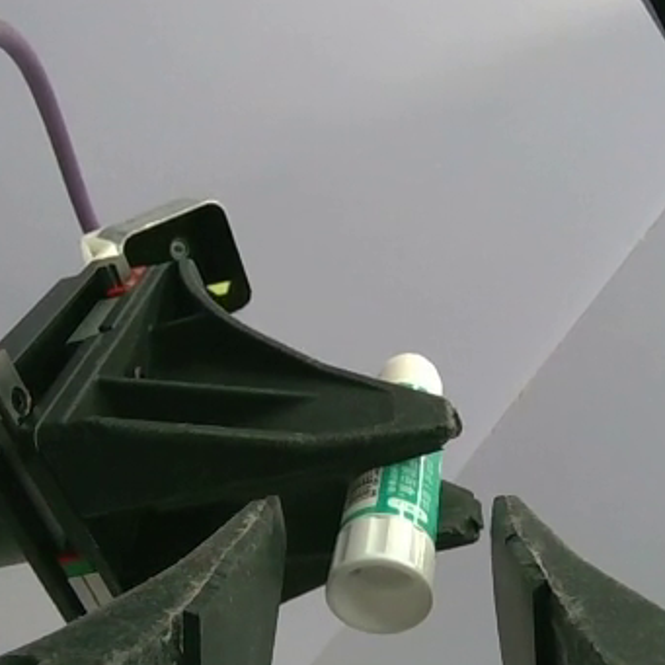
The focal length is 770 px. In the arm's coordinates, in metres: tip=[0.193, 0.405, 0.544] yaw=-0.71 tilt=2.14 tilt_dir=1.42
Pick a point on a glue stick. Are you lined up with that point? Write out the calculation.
Glue stick: at (379, 589)
Spot straight below the gripper: (387, 515)
Error right in the picture ≈ 0.006 m
Error up in the picture ≈ -0.012 m
Picture right, in the arm's axes = (cos(yaw), sin(yaw)) = (cos(-0.71), sin(-0.71)) = (0.758, -0.652)
Picture up, in the arm's axes = (-sin(yaw), cos(yaw)) = (0.652, 0.758)
Move = error right × picture right + error up × picture up = 0.006 × (0.758, -0.652) + (-0.012) × (0.652, 0.758) = (-0.003, -0.013) m
Target = tip + move = (0.193, 0.405) + (-0.003, -0.013) = (0.190, 0.392) m
Length of the move = √((-0.003)² + (-0.013)²) = 0.013 m
Lined up (within 0.02 m)? 0.013 < 0.02, so yes
